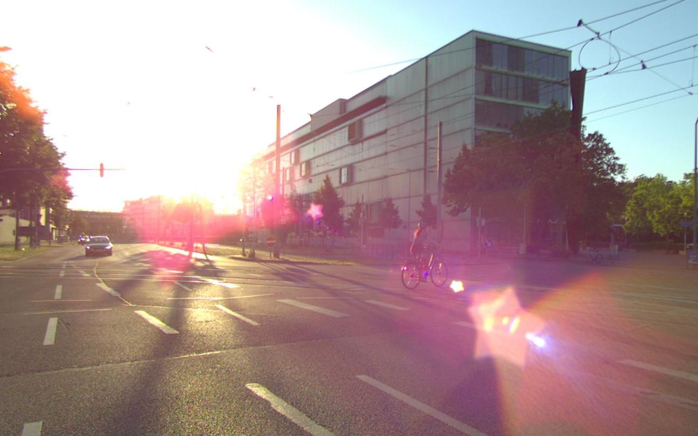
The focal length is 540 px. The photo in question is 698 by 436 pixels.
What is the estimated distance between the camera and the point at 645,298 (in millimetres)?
12508

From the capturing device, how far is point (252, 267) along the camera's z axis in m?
24.4

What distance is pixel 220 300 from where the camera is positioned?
1203cm

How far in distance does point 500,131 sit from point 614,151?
13.9 metres

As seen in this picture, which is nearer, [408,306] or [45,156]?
[408,306]

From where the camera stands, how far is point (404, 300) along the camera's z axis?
37.9ft

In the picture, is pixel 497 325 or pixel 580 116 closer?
pixel 497 325

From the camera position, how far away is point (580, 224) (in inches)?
2079

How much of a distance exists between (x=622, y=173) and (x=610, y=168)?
7.54 ft

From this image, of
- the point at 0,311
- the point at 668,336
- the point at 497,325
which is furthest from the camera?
the point at 0,311

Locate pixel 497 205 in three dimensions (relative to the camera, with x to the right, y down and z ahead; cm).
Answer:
(1380, -111, 5028)

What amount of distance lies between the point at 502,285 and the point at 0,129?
32.6 m

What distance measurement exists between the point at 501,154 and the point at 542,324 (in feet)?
176

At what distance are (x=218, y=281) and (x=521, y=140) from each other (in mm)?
55658

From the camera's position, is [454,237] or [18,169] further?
[454,237]

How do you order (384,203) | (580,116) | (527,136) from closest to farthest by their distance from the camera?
(580,116) → (527,136) → (384,203)

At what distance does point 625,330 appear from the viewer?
7962 millimetres

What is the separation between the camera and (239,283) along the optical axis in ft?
50.1

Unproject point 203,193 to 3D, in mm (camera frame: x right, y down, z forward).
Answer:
(-12894, -2087, 47795)

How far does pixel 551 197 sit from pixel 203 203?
98.5ft

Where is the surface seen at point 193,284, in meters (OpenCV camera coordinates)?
(-4.44, 1.86, 15.26)

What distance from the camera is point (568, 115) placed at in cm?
5682

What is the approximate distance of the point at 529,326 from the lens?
332 inches
